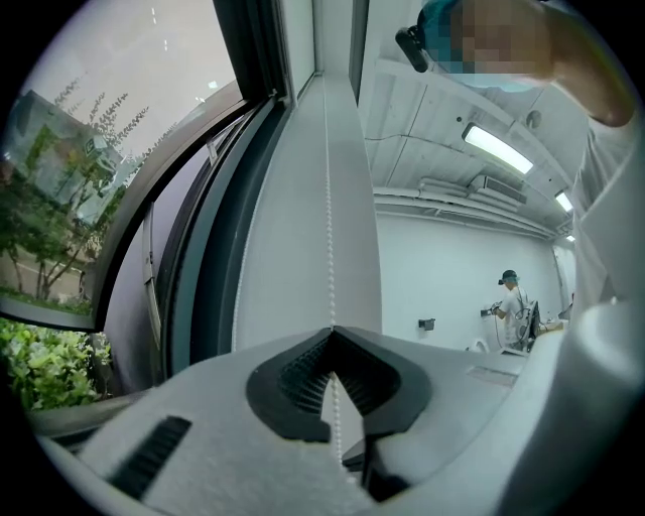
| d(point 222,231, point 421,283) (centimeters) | 201.8 |
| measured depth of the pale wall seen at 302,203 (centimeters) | 27.1 |
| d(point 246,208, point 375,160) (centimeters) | 179.2 |
